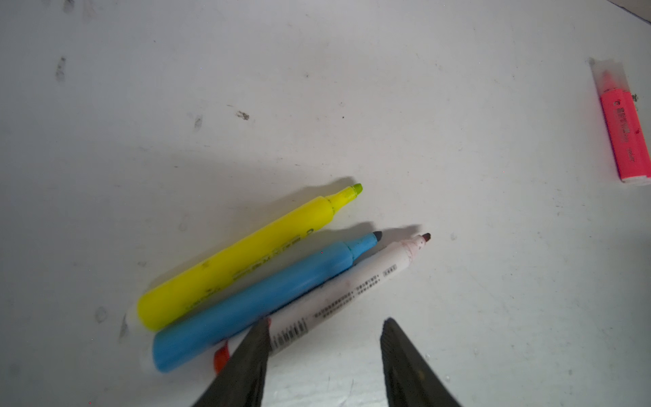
If the yellow pen seen at (x=165, y=303) is going to bump into the white-bodied pen seen at (x=295, y=320) by moving sideways, it has to move which way in the picture, left or right?
right

If something struck the blue pen seen at (x=186, y=338) on its left as seen in the photo, would the blue pen seen at (x=186, y=338) move toward the middle or the edge of the frame?
the middle

Moving the center of a region of interest from the white-bodied pen seen at (x=295, y=320) over to the blue pen seen at (x=186, y=338), is the horizontal move to the left or right?
left

